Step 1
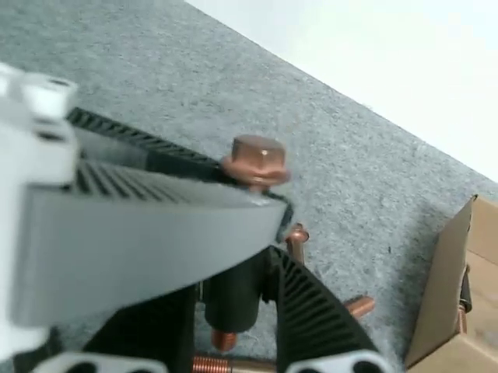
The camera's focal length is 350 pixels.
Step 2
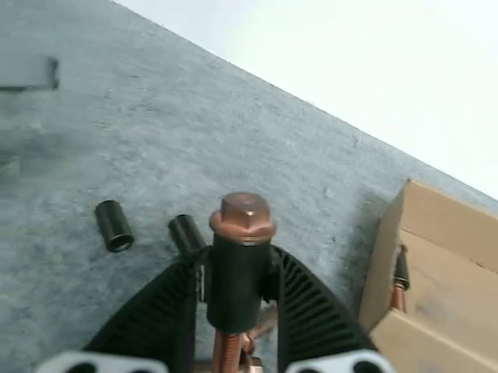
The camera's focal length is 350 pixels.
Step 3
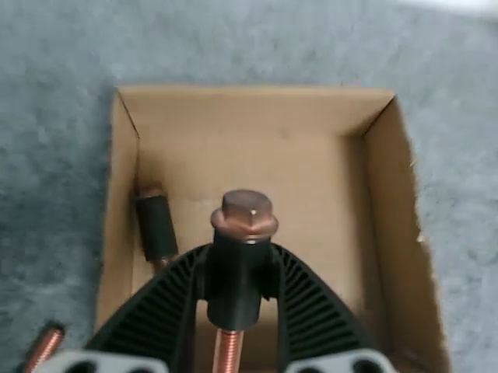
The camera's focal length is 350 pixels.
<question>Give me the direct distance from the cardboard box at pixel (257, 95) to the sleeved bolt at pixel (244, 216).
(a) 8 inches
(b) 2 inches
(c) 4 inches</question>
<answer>c</answer>
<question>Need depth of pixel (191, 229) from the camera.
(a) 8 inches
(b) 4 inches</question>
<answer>a</answer>
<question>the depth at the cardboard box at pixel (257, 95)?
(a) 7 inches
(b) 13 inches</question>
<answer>a</answer>
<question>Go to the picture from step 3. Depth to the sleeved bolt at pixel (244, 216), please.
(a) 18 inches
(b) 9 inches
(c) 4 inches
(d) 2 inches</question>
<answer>c</answer>
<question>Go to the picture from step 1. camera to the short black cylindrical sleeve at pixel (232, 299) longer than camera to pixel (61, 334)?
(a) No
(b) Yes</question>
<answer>a</answer>
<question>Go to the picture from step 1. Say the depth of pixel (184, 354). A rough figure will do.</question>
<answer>3 inches</answer>
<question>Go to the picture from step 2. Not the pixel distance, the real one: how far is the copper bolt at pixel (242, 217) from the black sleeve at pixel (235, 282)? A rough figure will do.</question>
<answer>1 inch</answer>
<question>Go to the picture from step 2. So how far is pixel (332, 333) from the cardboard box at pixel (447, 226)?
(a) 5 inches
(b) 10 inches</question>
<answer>b</answer>
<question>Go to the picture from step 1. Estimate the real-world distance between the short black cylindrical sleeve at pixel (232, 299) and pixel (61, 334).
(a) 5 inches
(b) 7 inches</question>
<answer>a</answer>
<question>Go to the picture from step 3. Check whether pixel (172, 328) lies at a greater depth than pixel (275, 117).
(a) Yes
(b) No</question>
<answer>b</answer>
